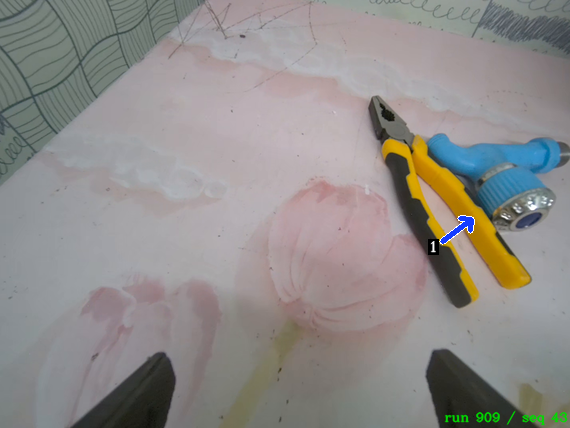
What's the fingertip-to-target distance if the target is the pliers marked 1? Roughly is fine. It's 15 centimetres.
